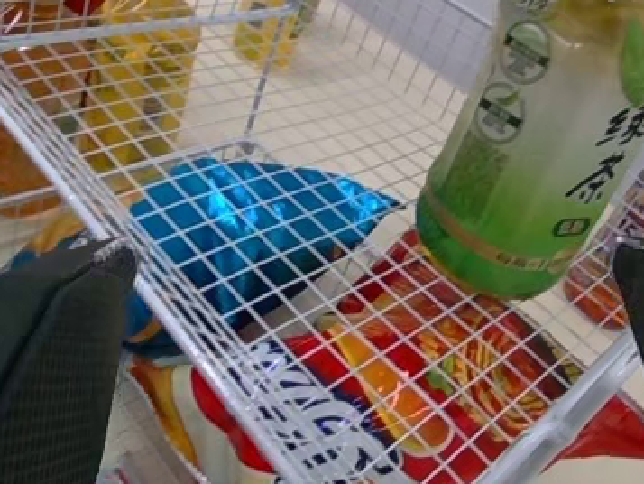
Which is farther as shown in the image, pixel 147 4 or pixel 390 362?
pixel 147 4

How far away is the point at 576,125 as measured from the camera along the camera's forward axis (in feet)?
0.656

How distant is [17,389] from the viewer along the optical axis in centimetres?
6.5

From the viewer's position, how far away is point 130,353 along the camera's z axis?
322 mm

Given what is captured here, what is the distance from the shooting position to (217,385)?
0.161 meters

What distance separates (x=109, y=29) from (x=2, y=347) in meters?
0.275

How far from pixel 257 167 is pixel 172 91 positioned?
0.113 meters

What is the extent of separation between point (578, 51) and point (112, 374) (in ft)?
0.507

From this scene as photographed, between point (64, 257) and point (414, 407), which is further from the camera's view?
point (414, 407)

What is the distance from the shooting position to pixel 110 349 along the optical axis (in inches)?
3.62

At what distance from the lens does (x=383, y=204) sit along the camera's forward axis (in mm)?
359

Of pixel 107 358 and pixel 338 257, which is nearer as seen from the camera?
pixel 107 358

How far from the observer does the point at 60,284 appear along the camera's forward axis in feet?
0.253

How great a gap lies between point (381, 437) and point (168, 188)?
13.5 cm

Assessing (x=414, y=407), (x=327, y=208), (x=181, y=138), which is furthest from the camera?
(x=181, y=138)

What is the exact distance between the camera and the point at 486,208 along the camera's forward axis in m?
0.224

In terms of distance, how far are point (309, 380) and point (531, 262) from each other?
9.5 centimetres

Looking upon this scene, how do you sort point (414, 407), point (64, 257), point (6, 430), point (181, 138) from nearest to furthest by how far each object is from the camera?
point (6, 430) → point (64, 257) → point (414, 407) → point (181, 138)

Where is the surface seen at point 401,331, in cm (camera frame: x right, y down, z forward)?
(3.3, 3.7, 29.4)

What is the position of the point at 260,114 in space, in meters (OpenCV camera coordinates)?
(-0.050, -0.103, 0.565)

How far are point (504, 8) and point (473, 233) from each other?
7.2 centimetres

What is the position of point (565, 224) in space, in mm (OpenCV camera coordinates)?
(77, -6, 222)

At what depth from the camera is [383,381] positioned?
0.274 metres
